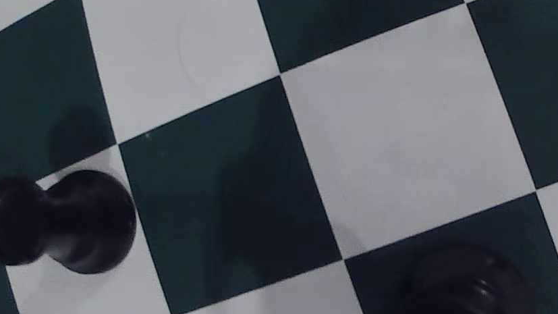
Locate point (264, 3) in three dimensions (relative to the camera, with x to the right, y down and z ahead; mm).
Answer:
(-3, -30, 159)

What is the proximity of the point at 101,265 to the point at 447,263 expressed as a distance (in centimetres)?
6.7

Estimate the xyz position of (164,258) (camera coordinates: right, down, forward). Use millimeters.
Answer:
(-23, 20, 162)

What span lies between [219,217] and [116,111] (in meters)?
0.032

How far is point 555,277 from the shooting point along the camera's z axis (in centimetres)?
14.1

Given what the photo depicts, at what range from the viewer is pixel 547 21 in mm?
144

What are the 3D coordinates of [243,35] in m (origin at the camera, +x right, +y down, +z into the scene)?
(-0.007, -0.024, 0.160)

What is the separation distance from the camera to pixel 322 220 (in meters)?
0.153

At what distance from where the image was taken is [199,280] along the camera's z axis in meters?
0.159

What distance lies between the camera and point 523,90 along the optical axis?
0.145m

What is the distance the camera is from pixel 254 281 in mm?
156

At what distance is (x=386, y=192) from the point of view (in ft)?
0.493

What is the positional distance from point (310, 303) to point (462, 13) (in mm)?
60

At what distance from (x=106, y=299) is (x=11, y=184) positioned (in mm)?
40

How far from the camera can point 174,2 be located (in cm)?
16.5

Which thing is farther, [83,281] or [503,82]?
[83,281]

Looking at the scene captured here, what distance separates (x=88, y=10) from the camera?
0.560 feet

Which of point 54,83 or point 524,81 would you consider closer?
point 524,81

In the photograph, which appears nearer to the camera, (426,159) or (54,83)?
(426,159)

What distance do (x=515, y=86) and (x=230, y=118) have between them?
0.177 feet
